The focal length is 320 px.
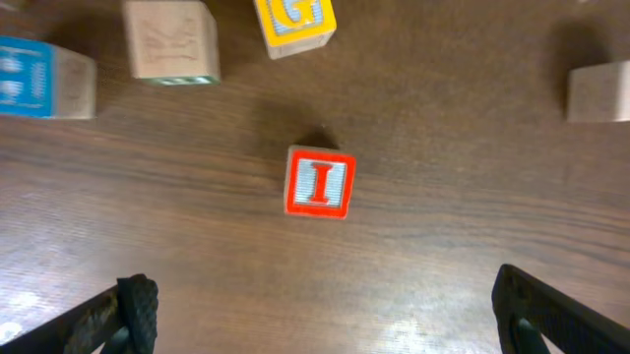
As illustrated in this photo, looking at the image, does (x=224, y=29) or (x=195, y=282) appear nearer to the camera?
(x=224, y=29)

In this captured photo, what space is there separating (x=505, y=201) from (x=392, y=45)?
0.118 m

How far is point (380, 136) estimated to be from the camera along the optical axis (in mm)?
182

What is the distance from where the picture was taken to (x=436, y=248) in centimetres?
19.8

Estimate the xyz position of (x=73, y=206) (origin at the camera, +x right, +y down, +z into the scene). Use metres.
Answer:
(-0.129, 0.015, 0.168)

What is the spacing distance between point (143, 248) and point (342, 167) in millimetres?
120

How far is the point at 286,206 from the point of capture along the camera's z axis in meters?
0.151

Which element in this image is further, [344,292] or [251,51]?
[344,292]

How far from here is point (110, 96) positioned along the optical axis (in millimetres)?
162

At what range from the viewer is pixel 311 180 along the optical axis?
0.150 meters

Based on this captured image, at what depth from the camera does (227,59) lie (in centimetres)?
16.6

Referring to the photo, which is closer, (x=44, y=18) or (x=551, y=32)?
(x=44, y=18)

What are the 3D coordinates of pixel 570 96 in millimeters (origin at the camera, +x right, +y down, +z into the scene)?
(153, -49, 190)

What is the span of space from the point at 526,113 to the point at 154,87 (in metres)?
0.212

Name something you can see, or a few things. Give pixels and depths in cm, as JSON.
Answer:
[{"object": "plain wood-coloured block", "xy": [169, 38], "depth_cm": 13.2}, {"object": "blue block", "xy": [39, 77], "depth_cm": 12.9}]

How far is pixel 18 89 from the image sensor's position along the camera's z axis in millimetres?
128

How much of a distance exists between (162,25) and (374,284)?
0.176m

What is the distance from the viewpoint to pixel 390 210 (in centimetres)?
19.0
